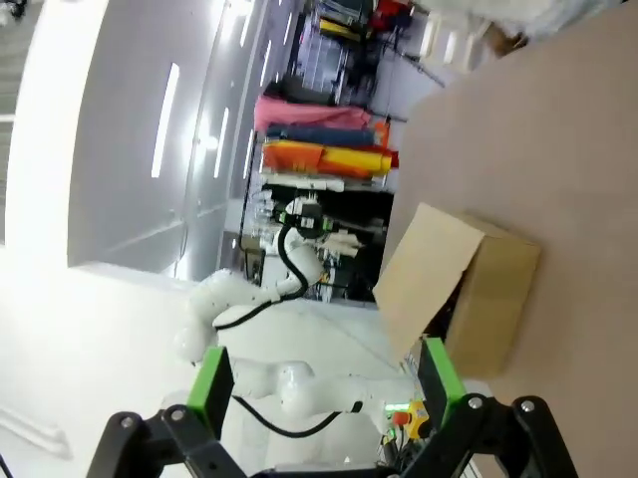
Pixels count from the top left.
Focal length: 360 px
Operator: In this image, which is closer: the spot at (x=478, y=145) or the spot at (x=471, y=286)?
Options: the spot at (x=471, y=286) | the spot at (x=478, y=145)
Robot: the spot at (x=471, y=286)
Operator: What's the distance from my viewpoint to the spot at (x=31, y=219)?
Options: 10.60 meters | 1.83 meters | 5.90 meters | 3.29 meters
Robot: 1.83 meters
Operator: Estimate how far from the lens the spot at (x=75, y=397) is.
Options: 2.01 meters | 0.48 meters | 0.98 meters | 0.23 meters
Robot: 2.01 meters
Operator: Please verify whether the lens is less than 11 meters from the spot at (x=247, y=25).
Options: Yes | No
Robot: Yes
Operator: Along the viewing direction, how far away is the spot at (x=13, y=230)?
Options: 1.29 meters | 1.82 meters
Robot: 1.82 meters
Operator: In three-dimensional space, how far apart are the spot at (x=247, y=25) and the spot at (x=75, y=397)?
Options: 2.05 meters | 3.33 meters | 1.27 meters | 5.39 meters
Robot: 5.39 meters
